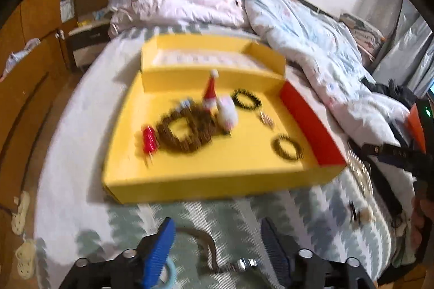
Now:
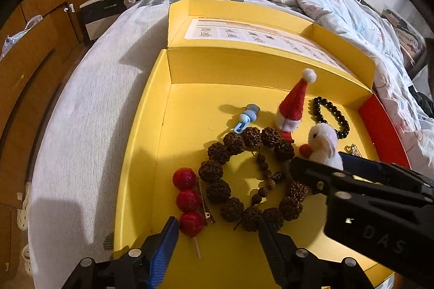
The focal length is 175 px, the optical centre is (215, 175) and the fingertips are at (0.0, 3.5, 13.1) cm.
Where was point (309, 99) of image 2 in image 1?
[232, 91]
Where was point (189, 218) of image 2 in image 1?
[149, 145]
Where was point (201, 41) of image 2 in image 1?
[162, 66]
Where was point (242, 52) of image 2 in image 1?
[189, 71]
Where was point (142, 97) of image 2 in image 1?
[124, 101]
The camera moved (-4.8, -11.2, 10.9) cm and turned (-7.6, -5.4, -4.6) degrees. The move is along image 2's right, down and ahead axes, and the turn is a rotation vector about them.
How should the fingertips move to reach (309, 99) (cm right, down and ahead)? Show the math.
Same point in image 1: (232, 91)
Lens distortion: too large to triangulate
Depth by eye ≈ 20.7 cm
Right of the camera ≈ 13.7 cm
Down from the camera ≈ -11.0 cm
From the fingertips = (right, down, depth) - fingertips = (13.7, -11.0, 20.7) - (0.0, 3.5, 13.1) = (13.7, -14.5, 7.6) cm
Between the fingers? no
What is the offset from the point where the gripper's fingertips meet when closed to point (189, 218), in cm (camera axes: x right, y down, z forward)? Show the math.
Same point in image 1: (149, 145)
Lens distortion: small
Without the rotation = (149, 145) rotated by (7.6, 5.4, 4.6) degrees = (169, 117)
Parallax in y = 117 - 218 = -101 px
Pixels from centre = 117 - 175 = -58 px
Depth = (focal length * move down - pixels from centre * move ahead) / parallax = (175 * (-11.2) - (-58) * 10.9) / (-101) = (-1960 - (-632.2)) / (-101) = -1327.8 / (-101) = 13.1 cm
Right of the camera = (x - centre x) * depth / focal length = (189 - 215) * 13.1 / 175 = -1.9 cm
Down from the camera = (y - centre y) * depth / focal length = (218 - 175) * 13.1 / 175 = 3.2 cm
From the fingertips = (right, down, depth) - fingertips = (-1.9, 3.2, 13.1) - (0.0, 3.5, 13.1) = (-1.9, -0.3, 0.0) cm
Between the fingers? yes
